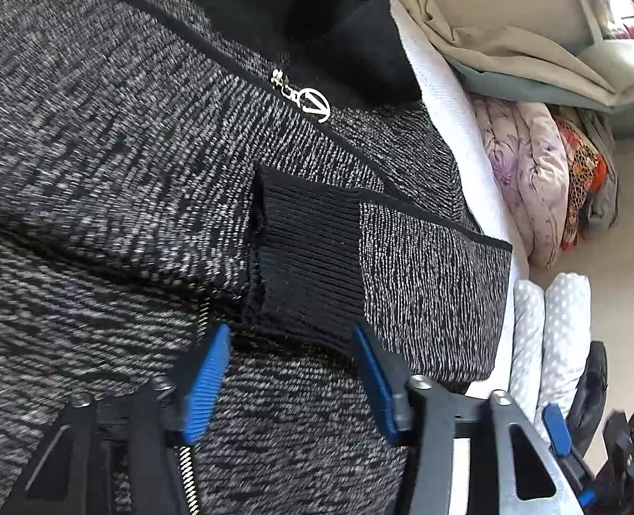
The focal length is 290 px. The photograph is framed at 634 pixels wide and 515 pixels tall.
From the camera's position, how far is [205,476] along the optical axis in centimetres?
8.8

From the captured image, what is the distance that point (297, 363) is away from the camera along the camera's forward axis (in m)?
0.138

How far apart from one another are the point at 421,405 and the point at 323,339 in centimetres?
7.1

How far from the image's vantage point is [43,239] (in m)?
0.064

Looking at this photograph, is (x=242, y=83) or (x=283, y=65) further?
(x=283, y=65)

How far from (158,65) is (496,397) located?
7.97 inches

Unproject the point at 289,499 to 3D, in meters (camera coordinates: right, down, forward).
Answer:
(-0.011, 0.129, 0.111)

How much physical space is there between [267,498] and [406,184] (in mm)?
237

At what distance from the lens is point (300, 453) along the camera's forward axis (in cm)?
12.7

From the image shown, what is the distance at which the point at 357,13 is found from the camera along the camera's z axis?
6.68 inches

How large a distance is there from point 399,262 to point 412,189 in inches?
3.12

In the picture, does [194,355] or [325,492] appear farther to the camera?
[325,492]

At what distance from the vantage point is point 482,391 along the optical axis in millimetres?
323

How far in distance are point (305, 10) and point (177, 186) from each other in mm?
179

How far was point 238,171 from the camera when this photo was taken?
0.426 ft

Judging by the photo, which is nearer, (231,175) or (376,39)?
(231,175)

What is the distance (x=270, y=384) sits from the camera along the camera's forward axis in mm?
126

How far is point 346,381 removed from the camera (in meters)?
0.155

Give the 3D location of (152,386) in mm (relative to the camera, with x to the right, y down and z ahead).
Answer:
(-48, 39, 68)

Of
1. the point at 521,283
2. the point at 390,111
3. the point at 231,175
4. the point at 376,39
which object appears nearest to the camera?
the point at 231,175

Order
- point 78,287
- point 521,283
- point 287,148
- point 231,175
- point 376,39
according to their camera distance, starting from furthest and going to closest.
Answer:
point 521,283 > point 376,39 > point 287,148 > point 231,175 > point 78,287

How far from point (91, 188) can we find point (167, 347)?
6.9 cm

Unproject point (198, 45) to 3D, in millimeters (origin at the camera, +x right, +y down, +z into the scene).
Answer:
(-66, -125, 123)
